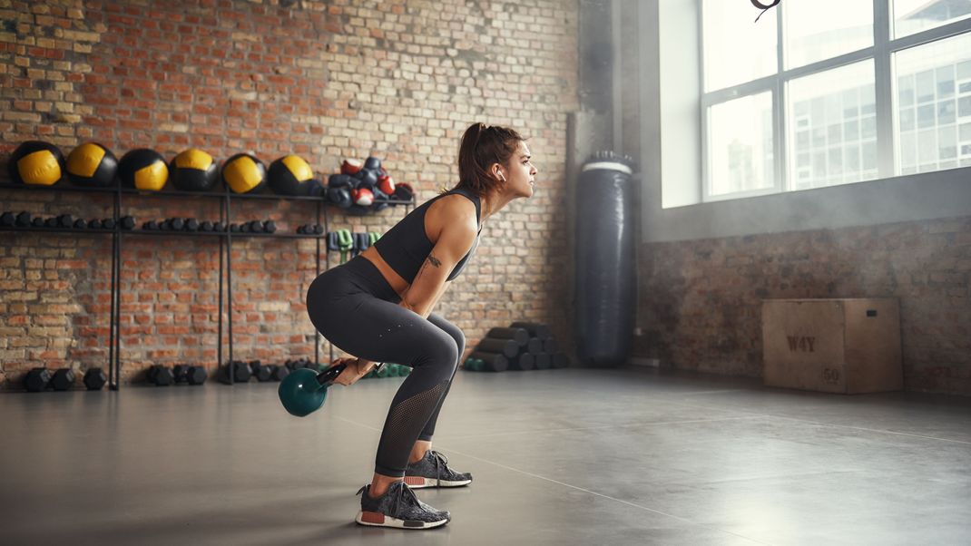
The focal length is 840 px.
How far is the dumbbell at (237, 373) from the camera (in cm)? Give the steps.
Opposite edges: (218, 373), (252, 370)
Actual size ≈ 29.5 cm
Size in pixels = sqrt((252 - 218)^2 + (373 - 370)^2) = 34 px
Depth = focal length * actual size / size in pixels = 840 * 29.5 / 34 = 728.8 cm
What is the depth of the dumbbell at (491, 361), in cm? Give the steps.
Opposite edges: (468, 358), (508, 362)
Actual size ≈ 38.8 cm
Size in pixels = sqrt((508 - 468)^2 + (362 - 358)^2) = 40 px
Depth = focal length * actual size / size in pixels = 840 * 38.8 / 40 = 814.8 cm
